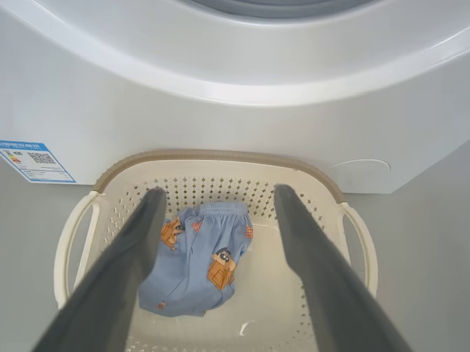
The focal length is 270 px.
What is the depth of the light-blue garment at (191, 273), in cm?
29.3
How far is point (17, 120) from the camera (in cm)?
26.1
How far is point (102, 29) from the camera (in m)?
0.201
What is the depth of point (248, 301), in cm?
34.4
